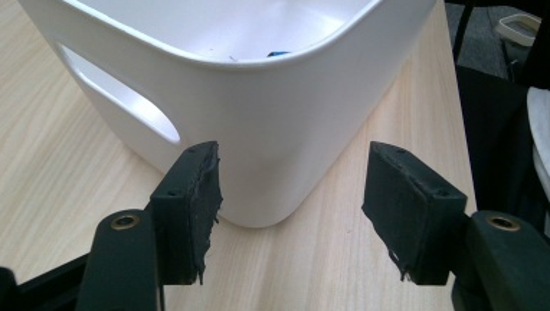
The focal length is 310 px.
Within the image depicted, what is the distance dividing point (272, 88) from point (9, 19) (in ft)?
1.37

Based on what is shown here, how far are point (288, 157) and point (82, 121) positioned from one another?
20.9cm

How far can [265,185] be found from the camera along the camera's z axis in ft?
0.51

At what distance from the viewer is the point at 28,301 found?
6.0 cm

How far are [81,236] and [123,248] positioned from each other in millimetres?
181

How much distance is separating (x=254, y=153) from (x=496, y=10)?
5.938 feet

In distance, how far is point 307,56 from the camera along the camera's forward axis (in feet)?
0.29

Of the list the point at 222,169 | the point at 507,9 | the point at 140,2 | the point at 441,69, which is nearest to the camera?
the point at 222,169

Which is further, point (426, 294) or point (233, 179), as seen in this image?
point (426, 294)

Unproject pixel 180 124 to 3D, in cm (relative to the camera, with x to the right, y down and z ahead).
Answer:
(-3.9, -1.3, 12.9)

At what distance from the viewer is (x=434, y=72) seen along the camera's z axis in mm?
303

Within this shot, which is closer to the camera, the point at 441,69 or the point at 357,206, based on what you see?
the point at 357,206

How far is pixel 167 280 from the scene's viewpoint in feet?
0.26

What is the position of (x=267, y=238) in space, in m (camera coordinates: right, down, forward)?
(-0.005, 0.055, 0.208)

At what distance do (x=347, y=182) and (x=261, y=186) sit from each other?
99mm

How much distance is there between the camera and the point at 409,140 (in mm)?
256

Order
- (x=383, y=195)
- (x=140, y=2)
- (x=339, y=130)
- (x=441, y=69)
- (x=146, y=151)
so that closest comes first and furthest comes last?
1. (x=383, y=195)
2. (x=339, y=130)
3. (x=146, y=151)
4. (x=140, y=2)
5. (x=441, y=69)

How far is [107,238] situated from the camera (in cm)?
6.2

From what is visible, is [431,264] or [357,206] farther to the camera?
[357,206]

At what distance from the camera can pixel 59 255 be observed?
0.20 metres

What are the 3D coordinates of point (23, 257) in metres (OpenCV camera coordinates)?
(-0.163, 0.066, 0.198)

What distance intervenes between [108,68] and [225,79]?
8.3cm

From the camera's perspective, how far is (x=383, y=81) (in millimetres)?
234
